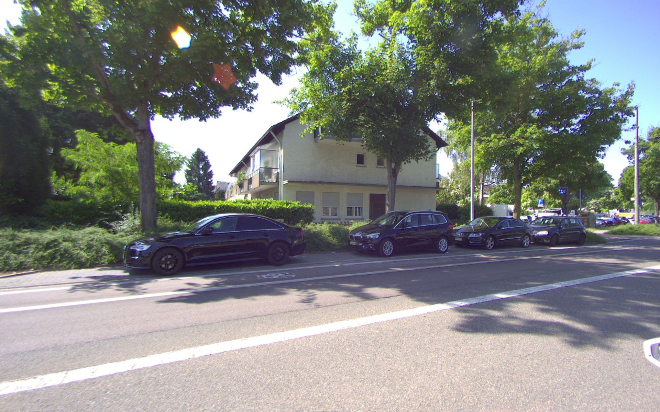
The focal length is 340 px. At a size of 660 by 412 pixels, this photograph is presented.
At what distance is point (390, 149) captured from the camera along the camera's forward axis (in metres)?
15.3

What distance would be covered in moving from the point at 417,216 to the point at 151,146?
9630mm

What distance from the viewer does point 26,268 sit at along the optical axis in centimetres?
843

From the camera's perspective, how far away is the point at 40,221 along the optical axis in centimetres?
1213

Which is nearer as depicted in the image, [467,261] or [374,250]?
[467,261]

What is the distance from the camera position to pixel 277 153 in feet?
80.6

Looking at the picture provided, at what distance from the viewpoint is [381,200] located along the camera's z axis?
24467mm

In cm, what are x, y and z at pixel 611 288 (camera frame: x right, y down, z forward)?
(529, 147, 642)

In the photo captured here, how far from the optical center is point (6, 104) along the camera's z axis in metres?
11.6

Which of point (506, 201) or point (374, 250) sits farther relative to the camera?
point (506, 201)

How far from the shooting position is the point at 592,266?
8979 mm

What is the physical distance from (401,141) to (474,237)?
5.12 metres

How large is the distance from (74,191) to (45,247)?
682 cm

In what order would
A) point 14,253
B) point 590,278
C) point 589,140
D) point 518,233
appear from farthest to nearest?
1. point 589,140
2. point 518,233
3. point 14,253
4. point 590,278

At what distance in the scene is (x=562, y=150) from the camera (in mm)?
20556

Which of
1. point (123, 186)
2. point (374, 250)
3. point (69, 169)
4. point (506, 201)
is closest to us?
point (374, 250)

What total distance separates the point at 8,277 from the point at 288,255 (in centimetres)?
636

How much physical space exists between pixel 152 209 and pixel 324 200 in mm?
13024

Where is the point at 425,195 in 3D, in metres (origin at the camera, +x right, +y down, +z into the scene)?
(7.11, -0.95, 25.94)

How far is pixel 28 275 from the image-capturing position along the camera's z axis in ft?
25.4

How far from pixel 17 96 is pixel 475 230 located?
18.8m

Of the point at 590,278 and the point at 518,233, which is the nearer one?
the point at 590,278

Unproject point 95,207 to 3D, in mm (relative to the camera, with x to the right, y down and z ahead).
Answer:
(-9157, -37, 13087)
